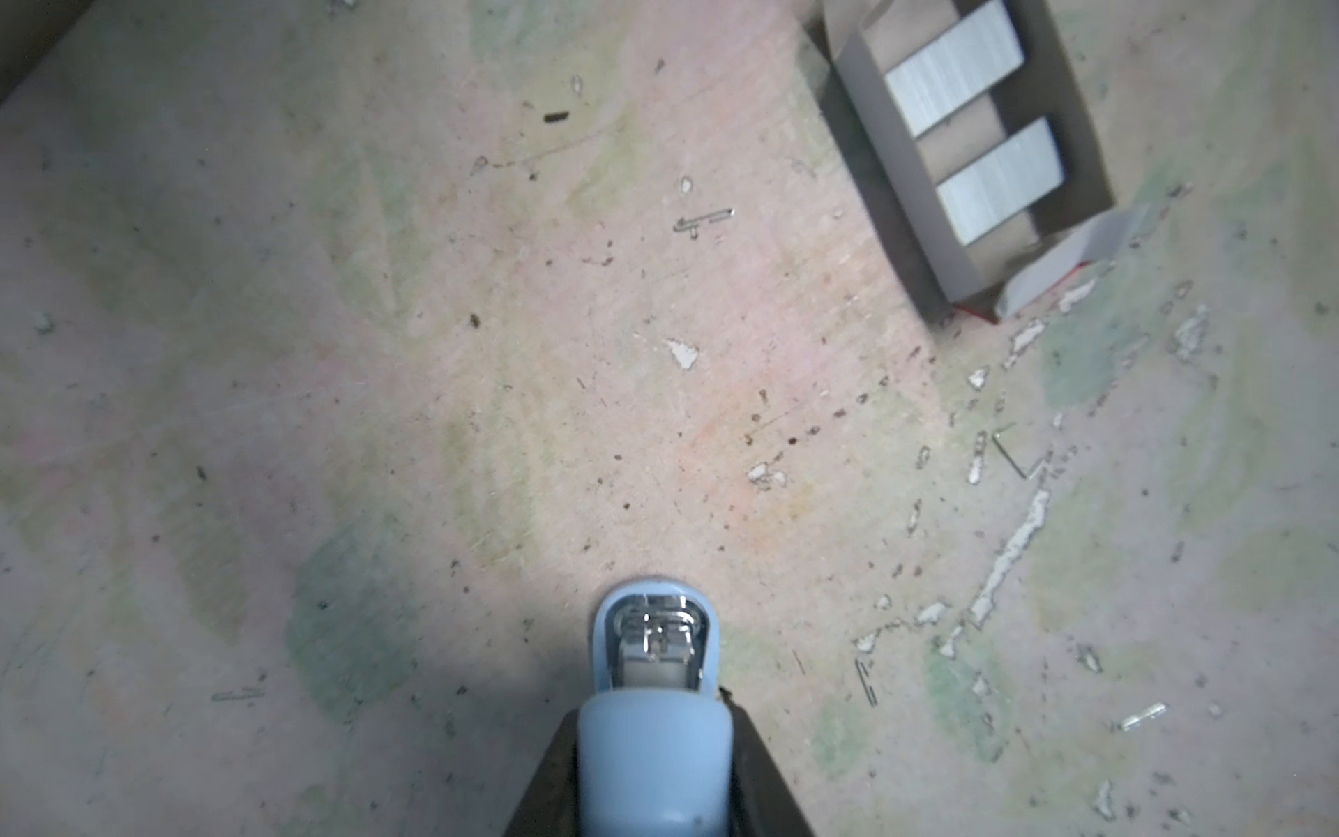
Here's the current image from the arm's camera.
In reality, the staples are 0.5 in wide.
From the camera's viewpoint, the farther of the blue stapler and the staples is the staples.
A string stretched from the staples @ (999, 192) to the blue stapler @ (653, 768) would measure 4.5 in.
